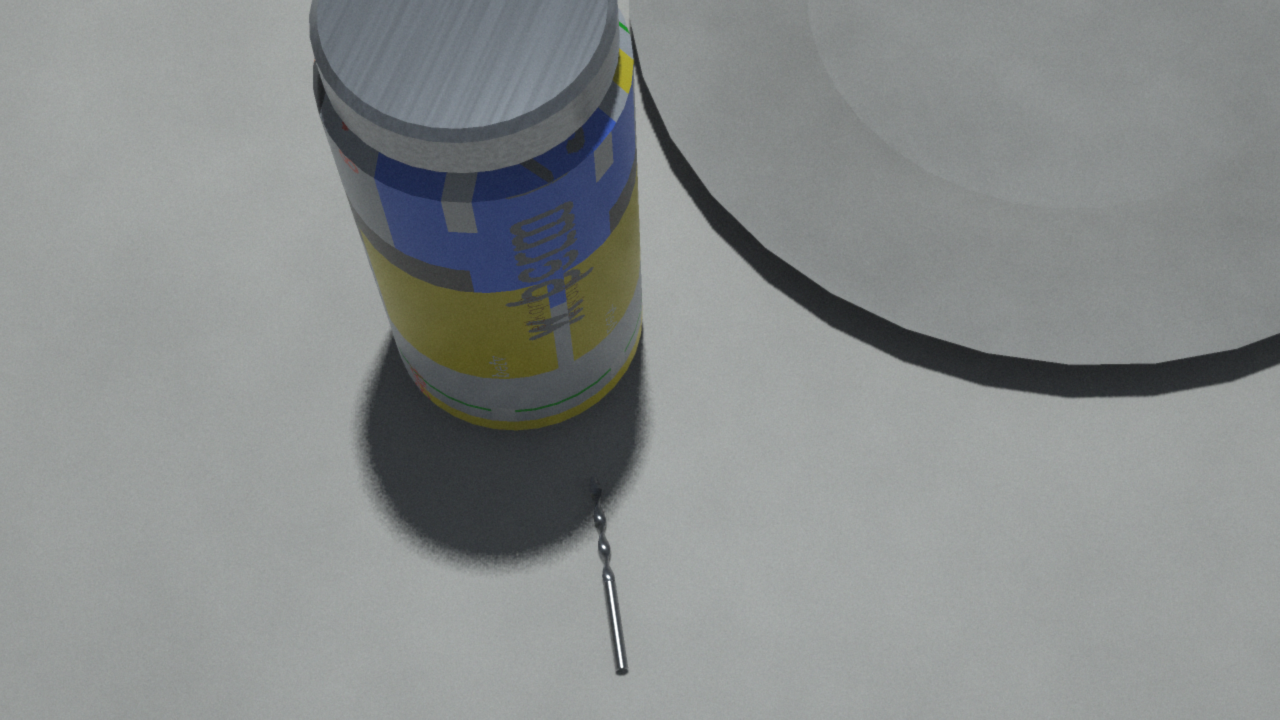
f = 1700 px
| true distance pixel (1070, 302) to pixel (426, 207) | 19.4 cm |
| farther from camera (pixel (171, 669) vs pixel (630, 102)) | pixel (171, 669) |
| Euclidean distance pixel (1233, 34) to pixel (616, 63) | 24.1 cm |
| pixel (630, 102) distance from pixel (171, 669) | 19.1 cm |
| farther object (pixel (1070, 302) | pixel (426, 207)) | pixel (1070, 302) |
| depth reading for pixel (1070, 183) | 48.2 cm |
